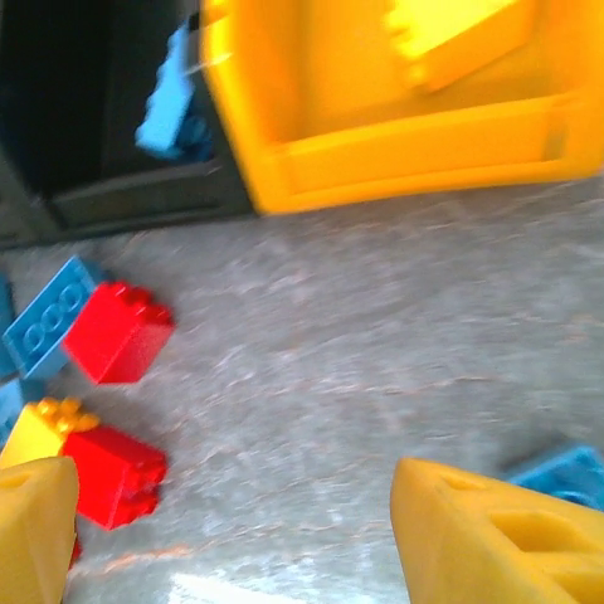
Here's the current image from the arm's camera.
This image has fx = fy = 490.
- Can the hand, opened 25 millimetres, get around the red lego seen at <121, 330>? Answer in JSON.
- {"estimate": false}
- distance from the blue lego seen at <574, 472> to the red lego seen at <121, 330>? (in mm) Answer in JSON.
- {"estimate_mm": 181}
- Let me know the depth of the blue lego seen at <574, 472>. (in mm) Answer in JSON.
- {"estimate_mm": 154}
